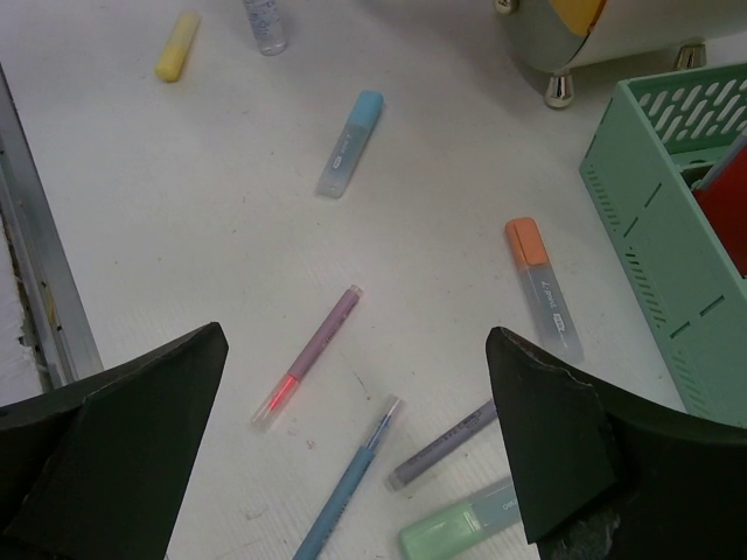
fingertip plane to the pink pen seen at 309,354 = 8.5 centimetres.
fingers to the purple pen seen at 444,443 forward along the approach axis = 2.3 centimetres.
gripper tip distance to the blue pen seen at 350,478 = 16.6 centimetres.
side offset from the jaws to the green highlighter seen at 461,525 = 5.6 centimetres right.
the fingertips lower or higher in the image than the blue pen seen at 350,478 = Higher.
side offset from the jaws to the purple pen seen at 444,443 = 5.0 centimetres right.
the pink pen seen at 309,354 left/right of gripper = Left.
